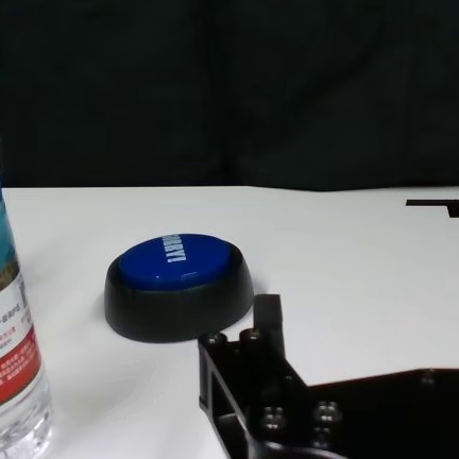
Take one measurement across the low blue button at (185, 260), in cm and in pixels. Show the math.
Actual span ≈ 6.3 cm
Endpoints: (119, 267), (230, 257)
Apparent span = √((230 − 119)² + (267 − 257)²) = 111 px
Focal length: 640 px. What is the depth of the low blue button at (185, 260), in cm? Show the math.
Depth = focal length × actual span / apparent span = 640 × 6.3 / 111 = 36.3 cm
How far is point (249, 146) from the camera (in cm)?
59.0
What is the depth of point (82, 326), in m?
0.371
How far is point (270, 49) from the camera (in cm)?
54.2
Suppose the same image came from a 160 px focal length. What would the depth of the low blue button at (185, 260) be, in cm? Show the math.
Depth = focal length × actual span / apparent span = 160 × 6.3 / 111 = 9.1 cm
